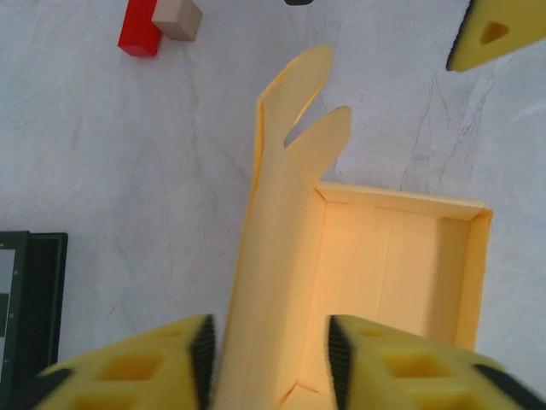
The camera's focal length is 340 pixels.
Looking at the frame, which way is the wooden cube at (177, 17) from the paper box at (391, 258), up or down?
up
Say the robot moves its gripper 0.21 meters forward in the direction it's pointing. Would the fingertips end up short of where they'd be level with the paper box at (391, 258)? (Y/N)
N.
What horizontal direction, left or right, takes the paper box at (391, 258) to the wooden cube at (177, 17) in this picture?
left
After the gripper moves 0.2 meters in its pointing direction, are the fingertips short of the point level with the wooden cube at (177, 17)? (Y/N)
Y.
